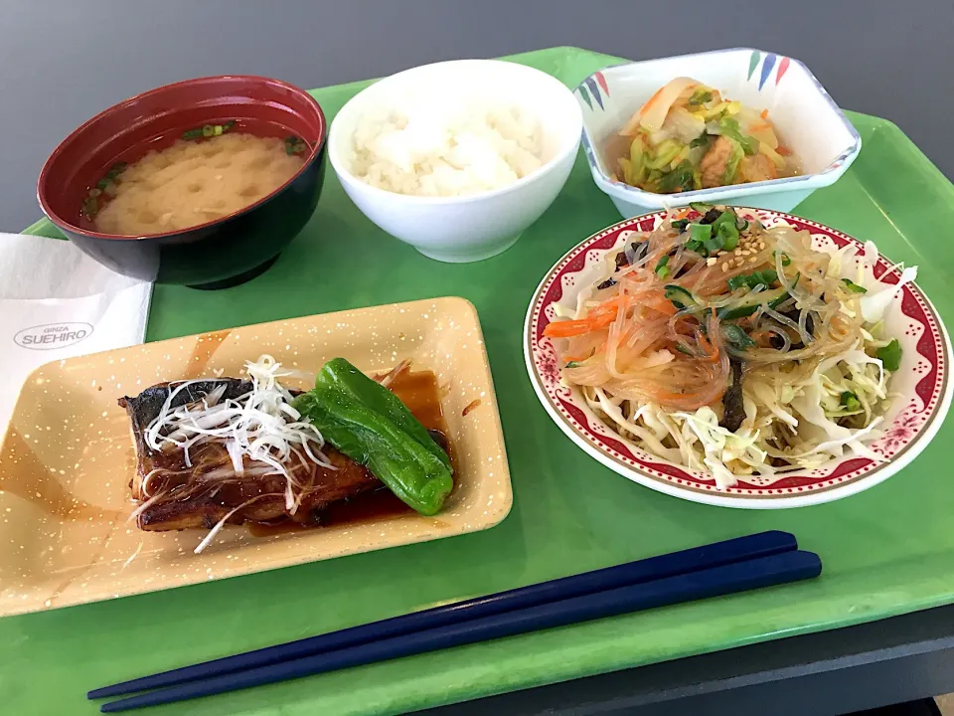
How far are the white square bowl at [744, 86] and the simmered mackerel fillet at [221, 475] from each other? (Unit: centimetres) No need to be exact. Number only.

28

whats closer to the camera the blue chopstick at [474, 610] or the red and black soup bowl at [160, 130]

blue chopstick

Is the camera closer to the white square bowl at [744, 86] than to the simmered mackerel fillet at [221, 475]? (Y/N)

N

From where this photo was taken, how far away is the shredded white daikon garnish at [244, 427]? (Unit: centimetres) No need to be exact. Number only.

31

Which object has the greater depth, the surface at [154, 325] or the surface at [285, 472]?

surface at [154, 325]

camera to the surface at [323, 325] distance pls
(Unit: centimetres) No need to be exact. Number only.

34

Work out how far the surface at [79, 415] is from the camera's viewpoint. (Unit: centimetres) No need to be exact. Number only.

33

